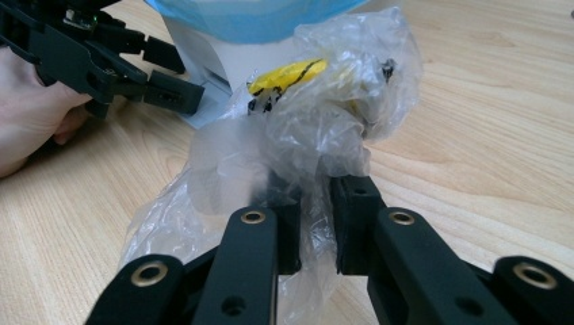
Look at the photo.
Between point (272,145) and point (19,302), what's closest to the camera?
Point (272,145).

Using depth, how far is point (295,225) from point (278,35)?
Around 123 mm.

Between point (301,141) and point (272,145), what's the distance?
Around 9 mm.

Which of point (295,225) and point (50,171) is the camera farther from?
Point (50,171).

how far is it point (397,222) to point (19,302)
Around 210 mm.

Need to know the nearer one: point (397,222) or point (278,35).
Point (397,222).

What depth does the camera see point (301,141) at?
Around 86 mm.

